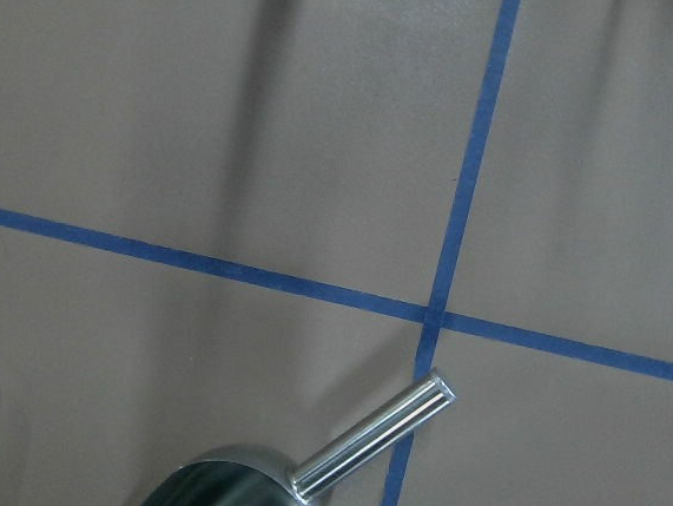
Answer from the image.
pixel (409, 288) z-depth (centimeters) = 31.3
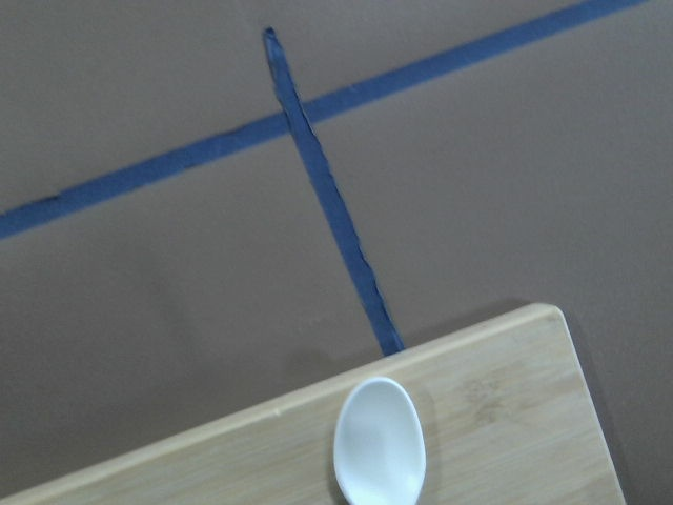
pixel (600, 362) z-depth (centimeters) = 21.3
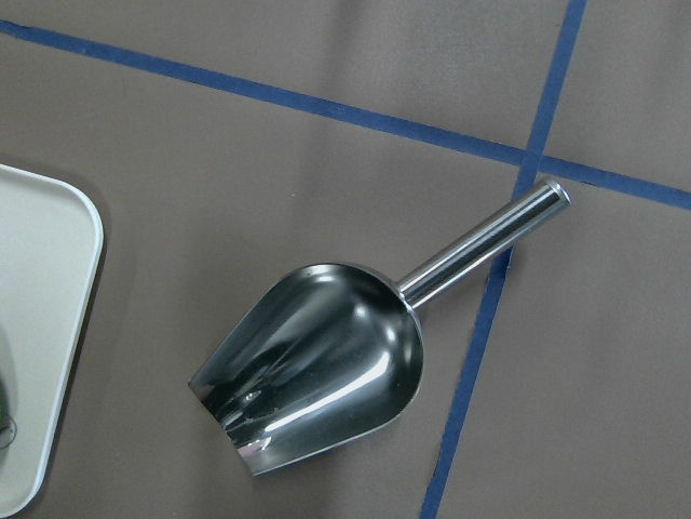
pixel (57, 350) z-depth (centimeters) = 32.0
